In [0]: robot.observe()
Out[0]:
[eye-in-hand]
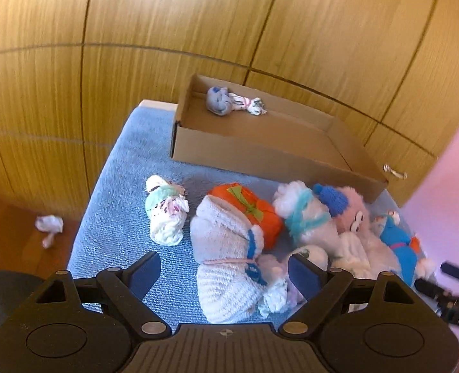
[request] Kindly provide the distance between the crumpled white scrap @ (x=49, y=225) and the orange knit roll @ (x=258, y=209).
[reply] 768 millimeters.
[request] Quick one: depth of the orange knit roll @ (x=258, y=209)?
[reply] 217 millimeters.
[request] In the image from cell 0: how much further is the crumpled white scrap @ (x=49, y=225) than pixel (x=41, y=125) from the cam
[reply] 205 millimeters.
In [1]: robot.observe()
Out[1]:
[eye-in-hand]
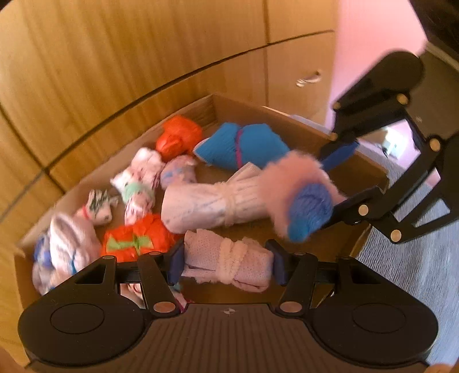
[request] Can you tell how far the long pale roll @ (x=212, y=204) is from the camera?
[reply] 150 millimeters.
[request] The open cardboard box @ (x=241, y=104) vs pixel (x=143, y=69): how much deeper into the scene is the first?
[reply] 49 millimeters.
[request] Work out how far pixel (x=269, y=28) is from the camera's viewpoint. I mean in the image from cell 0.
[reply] 367 millimeters.
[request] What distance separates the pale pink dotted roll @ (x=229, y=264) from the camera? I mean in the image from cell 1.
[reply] 123 millimeters.
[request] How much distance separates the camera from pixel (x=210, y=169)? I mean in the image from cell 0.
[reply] 291 millimeters.
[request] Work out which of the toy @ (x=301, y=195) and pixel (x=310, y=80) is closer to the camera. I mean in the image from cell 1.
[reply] The toy @ (x=301, y=195).
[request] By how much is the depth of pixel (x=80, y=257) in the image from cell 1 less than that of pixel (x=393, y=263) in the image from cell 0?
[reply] 59 millimeters.
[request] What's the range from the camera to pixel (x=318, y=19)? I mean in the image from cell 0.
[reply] 351 millimeters.
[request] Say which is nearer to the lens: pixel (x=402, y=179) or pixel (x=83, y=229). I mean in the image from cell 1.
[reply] Pixel (x=402, y=179).
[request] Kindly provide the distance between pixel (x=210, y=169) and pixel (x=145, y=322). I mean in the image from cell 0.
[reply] 239 millimeters.
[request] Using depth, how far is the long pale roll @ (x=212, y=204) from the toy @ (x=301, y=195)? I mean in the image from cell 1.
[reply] 61 millimeters.
